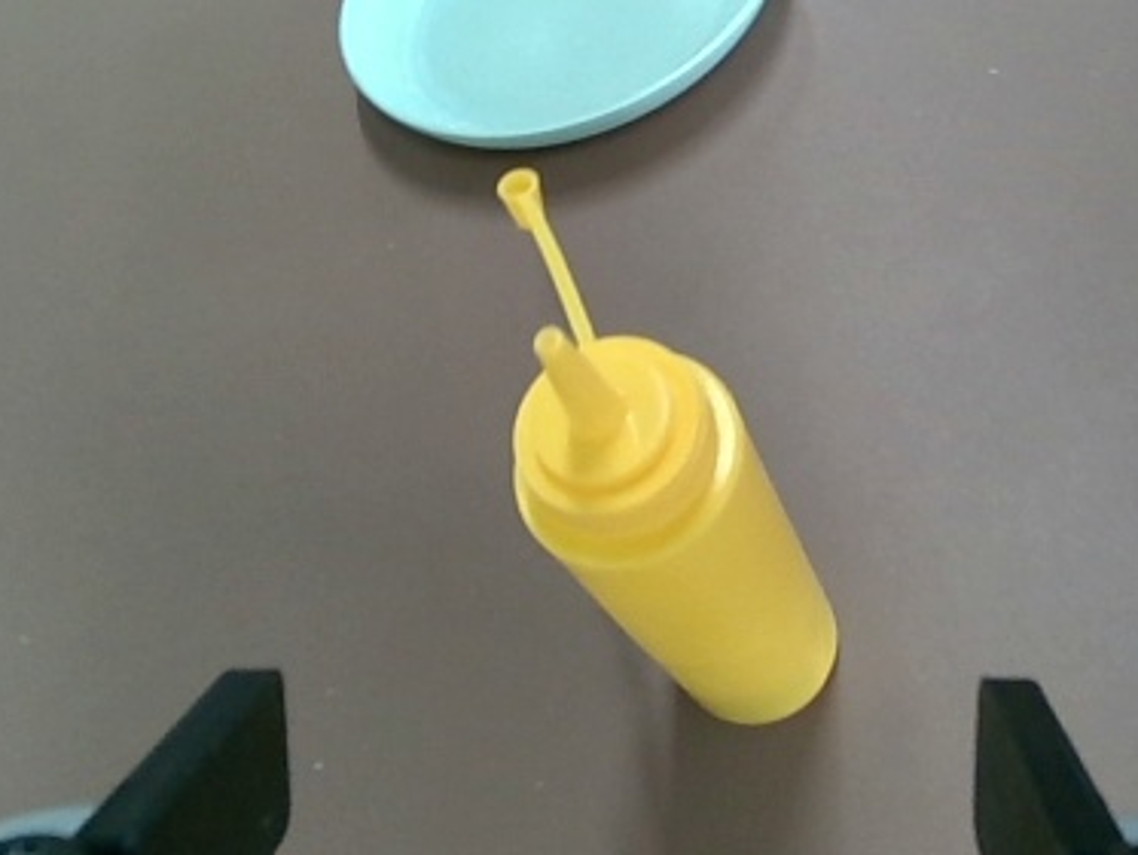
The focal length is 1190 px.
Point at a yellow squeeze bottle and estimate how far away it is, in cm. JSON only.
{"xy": [642, 480], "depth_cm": 21.9}
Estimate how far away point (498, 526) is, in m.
0.39
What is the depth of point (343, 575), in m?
0.39
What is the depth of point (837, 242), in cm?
42.4
